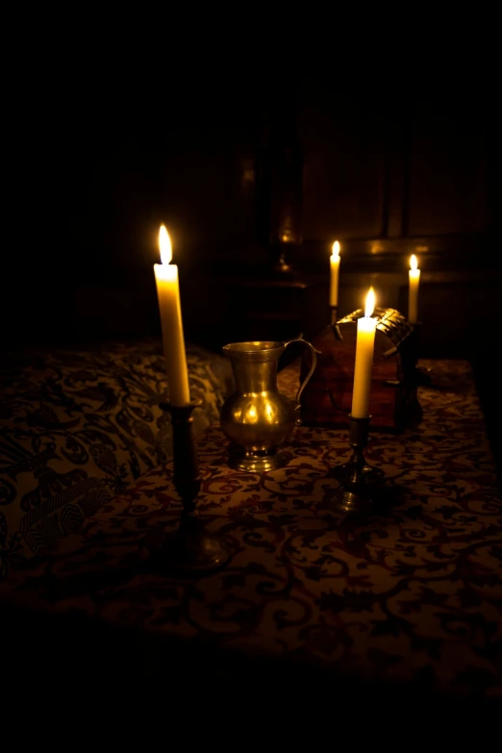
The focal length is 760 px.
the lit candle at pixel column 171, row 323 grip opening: 18 mm.
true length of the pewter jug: 169 mm.
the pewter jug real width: 97 mm.
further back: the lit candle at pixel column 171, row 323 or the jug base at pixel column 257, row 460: The jug base.
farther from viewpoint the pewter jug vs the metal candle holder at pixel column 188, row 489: The pewter jug.
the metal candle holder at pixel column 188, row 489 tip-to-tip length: 167 mm.
